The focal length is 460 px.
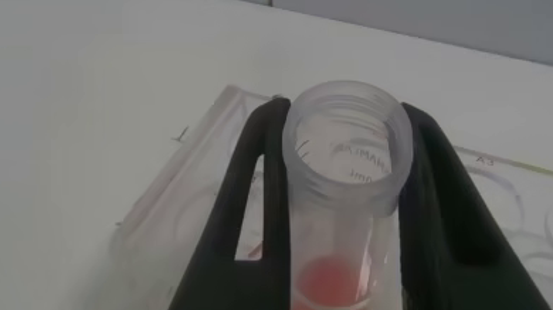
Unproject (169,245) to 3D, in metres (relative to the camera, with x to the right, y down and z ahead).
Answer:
(-0.049, 0.042, 0.216)

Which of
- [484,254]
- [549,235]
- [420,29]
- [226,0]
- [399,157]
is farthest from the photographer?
[226,0]

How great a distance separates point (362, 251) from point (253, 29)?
0.26 m

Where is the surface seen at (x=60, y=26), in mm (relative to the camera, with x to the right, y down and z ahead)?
(-160, -96, 345)

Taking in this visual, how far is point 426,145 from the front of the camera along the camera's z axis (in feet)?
0.34

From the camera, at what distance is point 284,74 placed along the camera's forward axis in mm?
304

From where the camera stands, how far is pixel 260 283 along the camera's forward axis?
78 mm

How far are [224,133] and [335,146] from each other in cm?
14.7

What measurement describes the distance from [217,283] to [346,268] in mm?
53

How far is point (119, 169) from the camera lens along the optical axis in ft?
0.82

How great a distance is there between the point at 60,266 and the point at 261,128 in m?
0.14

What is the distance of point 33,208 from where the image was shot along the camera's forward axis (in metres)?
0.23

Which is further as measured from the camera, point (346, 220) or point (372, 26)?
point (372, 26)

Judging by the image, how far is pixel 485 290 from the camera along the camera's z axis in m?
0.07

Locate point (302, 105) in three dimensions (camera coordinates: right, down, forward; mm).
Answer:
(7, -13, 116)

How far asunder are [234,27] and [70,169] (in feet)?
0.53

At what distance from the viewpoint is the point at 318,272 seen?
0.12 metres

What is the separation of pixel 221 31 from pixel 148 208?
0.531ft

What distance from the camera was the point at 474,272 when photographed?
7.6cm

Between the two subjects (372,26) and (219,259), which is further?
(372,26)

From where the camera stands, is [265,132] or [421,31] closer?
[265,132]

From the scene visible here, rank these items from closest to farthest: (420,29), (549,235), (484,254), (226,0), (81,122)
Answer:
(484,254) → (549,235) → (81,122) → (420,29) → (226,0)

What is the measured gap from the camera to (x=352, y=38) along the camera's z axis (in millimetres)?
334
